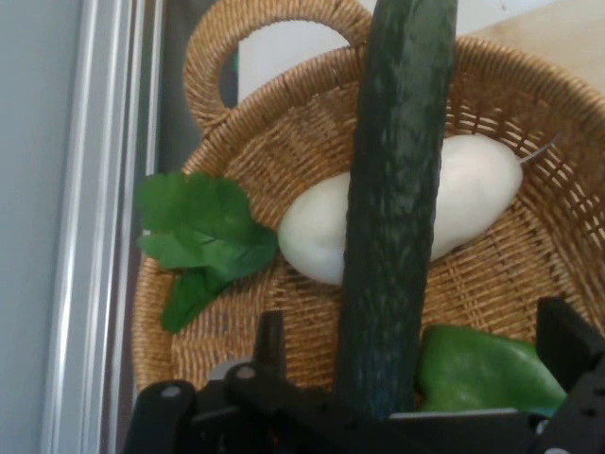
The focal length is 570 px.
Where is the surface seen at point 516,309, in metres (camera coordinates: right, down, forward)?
(0.110, 0.043, 0.298)

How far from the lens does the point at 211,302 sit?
34.0 centimetres

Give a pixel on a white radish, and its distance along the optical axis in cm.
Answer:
[473,189], 27.3 cm

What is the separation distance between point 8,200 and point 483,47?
40.6cm

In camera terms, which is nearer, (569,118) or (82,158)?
(569,118)

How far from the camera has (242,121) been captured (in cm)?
31.3

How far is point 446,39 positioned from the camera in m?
0.24

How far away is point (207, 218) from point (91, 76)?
1.019 feet

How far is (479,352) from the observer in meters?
0.25

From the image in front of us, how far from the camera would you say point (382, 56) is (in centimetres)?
24.0

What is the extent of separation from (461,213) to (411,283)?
0.06 m

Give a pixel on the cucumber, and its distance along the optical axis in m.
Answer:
(393, 207), 0.234 m

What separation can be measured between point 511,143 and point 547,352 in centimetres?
15.9

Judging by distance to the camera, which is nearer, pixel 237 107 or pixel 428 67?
pixel 428 67

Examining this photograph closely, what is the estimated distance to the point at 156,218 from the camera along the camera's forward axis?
1.005 feet

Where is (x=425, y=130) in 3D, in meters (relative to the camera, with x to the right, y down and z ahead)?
(0.050, -0.039, 0.235)

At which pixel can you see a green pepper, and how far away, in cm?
(483, 372), 24.4 cm

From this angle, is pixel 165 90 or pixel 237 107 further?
pixel 165 90

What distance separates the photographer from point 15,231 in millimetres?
493

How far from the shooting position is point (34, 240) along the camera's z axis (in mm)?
510
